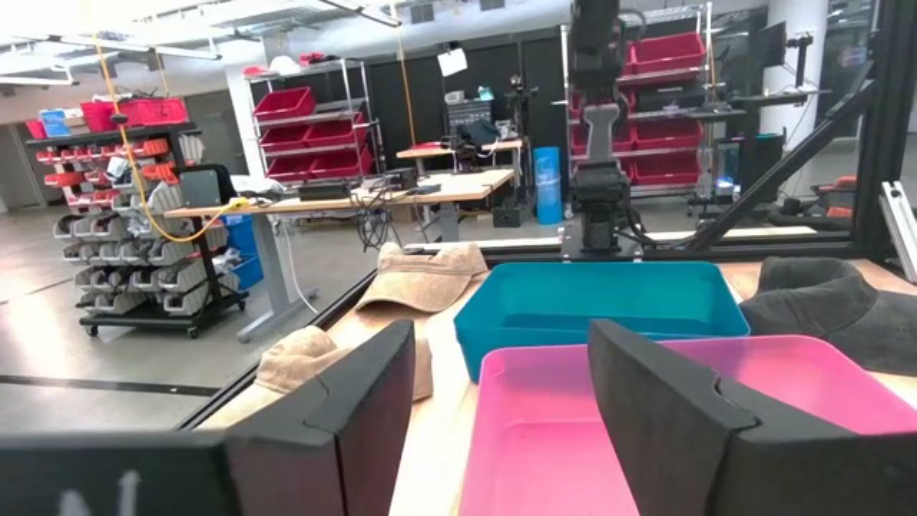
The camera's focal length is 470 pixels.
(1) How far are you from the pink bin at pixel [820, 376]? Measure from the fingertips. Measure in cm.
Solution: Around 34.4 cm to the pink bin at pixel [820, 376].
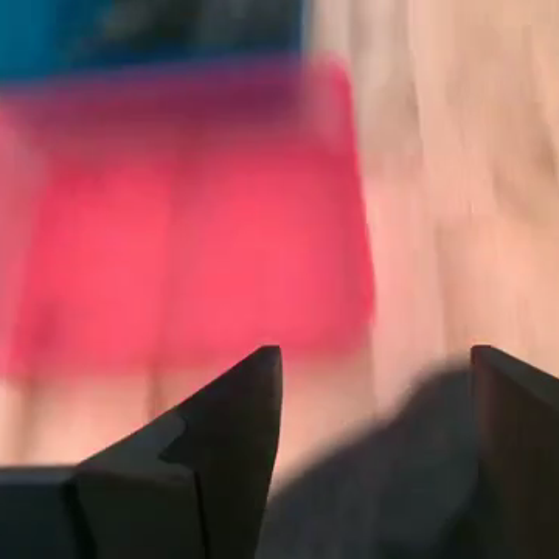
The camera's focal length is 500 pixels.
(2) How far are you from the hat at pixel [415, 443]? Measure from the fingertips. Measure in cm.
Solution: Around 21.2 cm to the hat at pixel [415, 443].
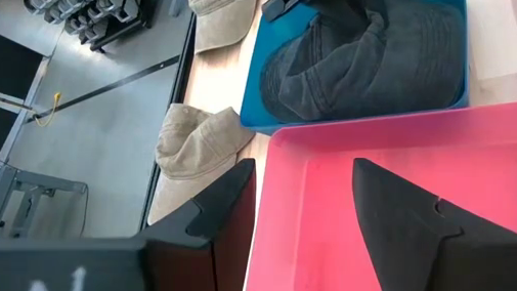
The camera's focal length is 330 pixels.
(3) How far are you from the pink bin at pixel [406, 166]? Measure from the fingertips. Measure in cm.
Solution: Around 27.0 cm to the pink bin at pixel [406, 166].
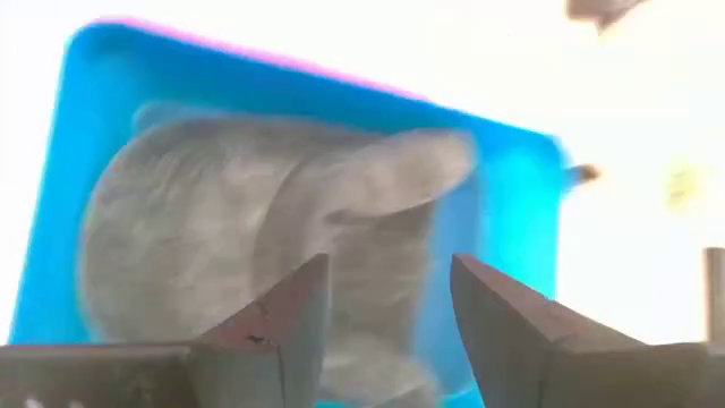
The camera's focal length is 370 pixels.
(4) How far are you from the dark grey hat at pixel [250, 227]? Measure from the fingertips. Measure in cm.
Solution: Around 10.6 cm to the dark grey hat at pixel [250, 227].
